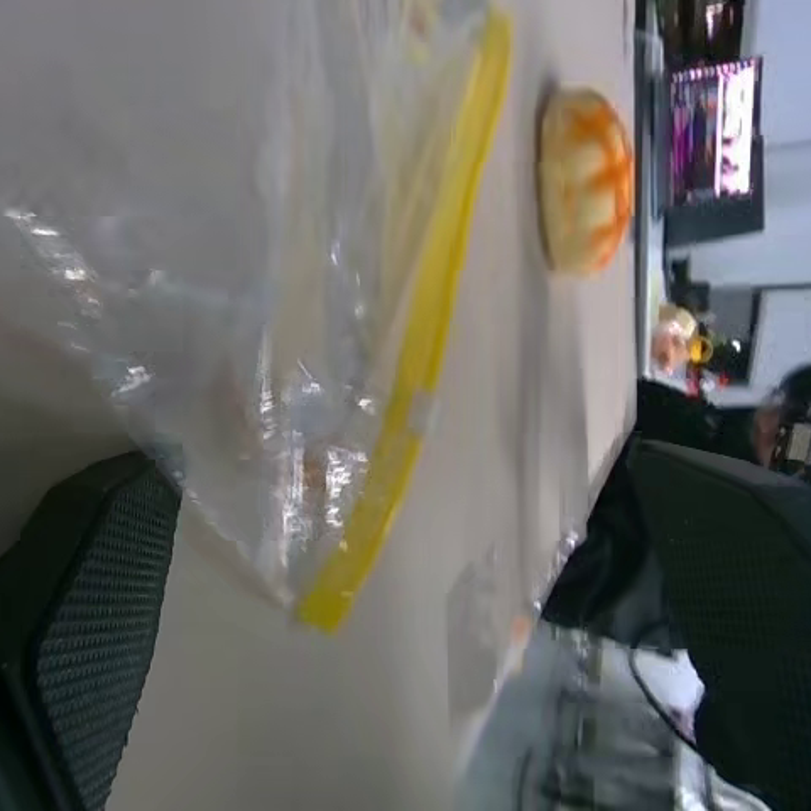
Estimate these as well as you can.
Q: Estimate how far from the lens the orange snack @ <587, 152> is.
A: 31.2 cm, roughly.
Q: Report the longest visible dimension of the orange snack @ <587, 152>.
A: close to 8.6 cm
